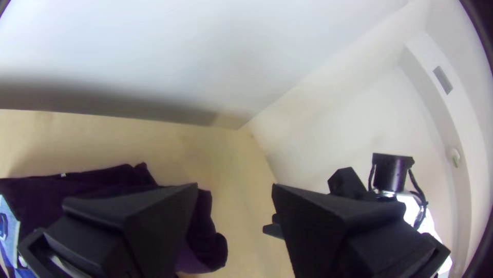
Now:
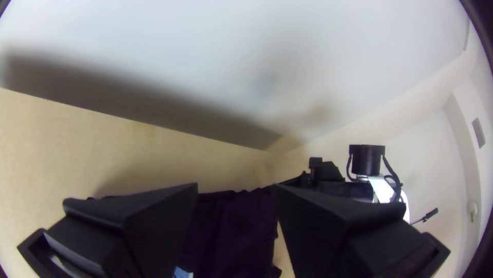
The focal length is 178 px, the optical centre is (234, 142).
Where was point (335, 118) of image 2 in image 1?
[269, 87]
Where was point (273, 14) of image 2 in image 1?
out of view
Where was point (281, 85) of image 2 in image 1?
[191, 57]
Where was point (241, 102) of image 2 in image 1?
[155, 84]
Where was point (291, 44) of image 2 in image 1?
[188, 8]
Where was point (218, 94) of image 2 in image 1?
[130, 80]
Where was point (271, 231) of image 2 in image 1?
hidden
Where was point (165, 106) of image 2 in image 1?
[85, 103]
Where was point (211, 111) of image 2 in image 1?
[130, 100]
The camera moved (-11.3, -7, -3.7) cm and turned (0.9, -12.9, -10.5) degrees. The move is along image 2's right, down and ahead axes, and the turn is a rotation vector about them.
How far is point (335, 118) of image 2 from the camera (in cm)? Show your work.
In image 1: (269, 87)
Lens distortion: too large to triangulate
Estimated depth ≈ 73.4 cm
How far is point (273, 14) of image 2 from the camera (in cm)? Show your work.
In image 1: out of view, so can't triangulate
Estimated depth ≈ 28.4 cm
